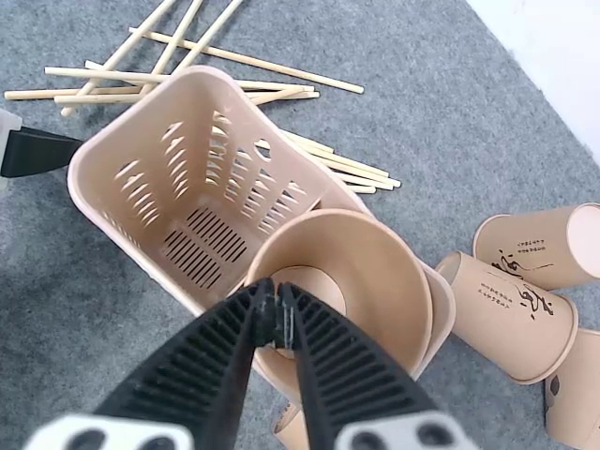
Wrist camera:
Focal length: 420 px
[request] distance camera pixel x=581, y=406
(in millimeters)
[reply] 302 mm
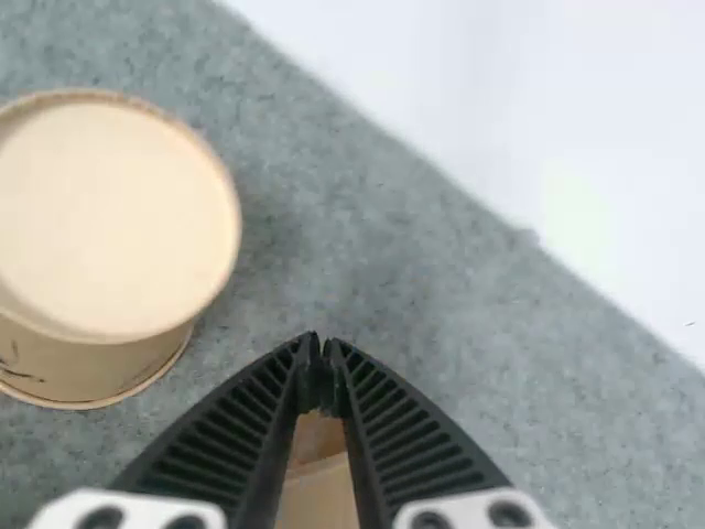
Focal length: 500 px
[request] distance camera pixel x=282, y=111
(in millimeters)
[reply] 243 mm
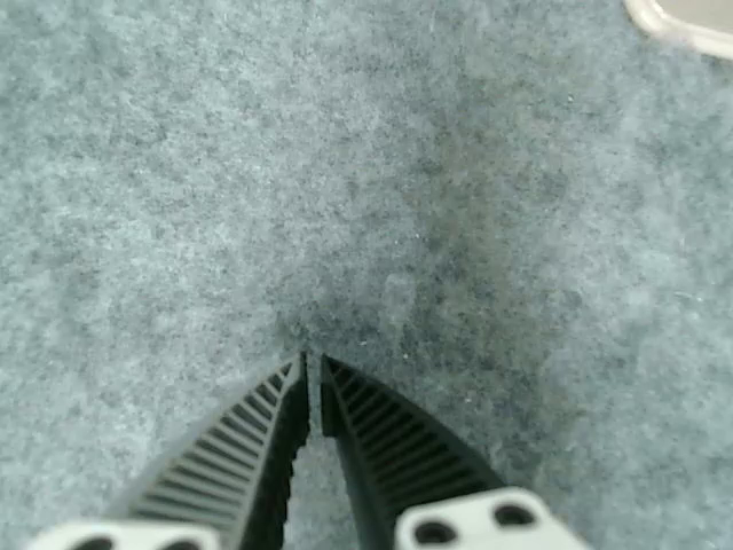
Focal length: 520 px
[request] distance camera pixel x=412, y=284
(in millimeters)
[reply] 159 mm
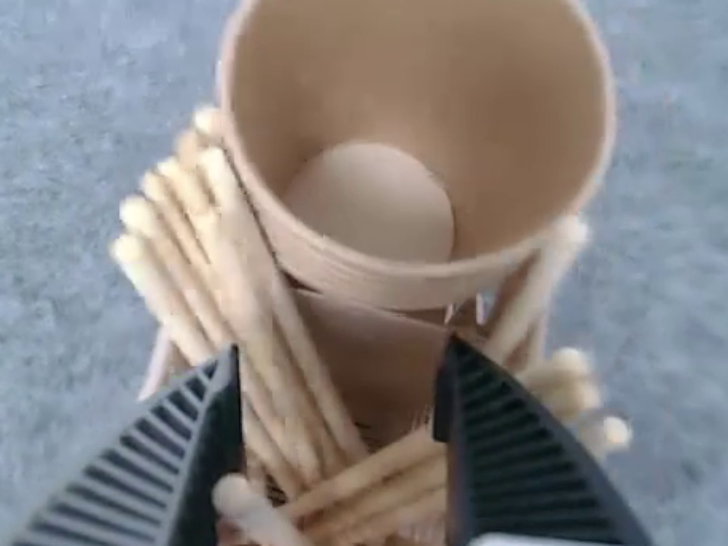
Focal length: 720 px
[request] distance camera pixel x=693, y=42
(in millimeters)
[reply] 287 mm
